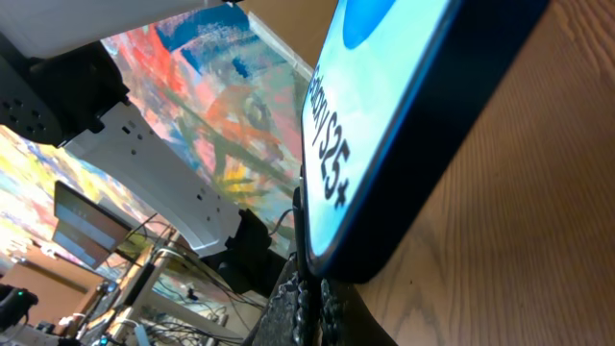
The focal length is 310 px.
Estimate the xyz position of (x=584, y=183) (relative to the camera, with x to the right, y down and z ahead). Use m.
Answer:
(0.239, 0.010, 0.263)

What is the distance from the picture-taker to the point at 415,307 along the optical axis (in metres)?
0.316

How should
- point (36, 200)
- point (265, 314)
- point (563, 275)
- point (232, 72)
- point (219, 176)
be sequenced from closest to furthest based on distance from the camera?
point (265, 314)
point (563, 275)
point (232, 72)
point (219, 176)
point (36, 200)

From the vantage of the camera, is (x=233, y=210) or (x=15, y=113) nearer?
(x=15, y=113)

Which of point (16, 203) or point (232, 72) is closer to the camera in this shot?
point (232, 72)

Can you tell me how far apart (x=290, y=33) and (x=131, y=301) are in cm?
132.0

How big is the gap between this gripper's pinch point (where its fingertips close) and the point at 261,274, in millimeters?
342

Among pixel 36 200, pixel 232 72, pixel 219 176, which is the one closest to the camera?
pixel 232 72

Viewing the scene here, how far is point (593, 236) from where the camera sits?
23.6 cm

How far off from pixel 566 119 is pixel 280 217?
1105 mm

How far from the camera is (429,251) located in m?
0.345

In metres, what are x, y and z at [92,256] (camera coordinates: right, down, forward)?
(-1.380, 0.550, 2.013)

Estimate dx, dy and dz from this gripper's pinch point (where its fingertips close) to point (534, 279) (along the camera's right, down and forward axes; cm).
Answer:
(18.6, 5.2, 15.4)

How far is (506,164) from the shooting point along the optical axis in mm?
335

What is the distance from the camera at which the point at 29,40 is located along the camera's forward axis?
232mm

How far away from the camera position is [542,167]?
0.300 meters

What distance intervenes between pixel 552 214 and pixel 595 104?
0.409ft

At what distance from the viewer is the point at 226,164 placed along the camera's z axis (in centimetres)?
122.9

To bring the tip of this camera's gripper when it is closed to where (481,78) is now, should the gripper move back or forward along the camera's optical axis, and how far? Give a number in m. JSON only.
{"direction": "back", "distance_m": 0.060}

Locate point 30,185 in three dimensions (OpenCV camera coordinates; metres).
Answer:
(-1.863, 0.091, 2.097)

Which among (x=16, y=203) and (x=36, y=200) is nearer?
(x=36, y=200)

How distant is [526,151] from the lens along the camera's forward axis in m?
0.326

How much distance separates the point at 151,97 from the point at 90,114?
88.8 cm

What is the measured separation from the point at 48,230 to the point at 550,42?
3445 mm

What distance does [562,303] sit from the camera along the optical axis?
0.226m

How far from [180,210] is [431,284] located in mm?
280

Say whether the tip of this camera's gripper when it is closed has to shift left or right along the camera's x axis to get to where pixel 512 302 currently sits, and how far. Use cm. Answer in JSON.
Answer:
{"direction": "right", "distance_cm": 17.0}
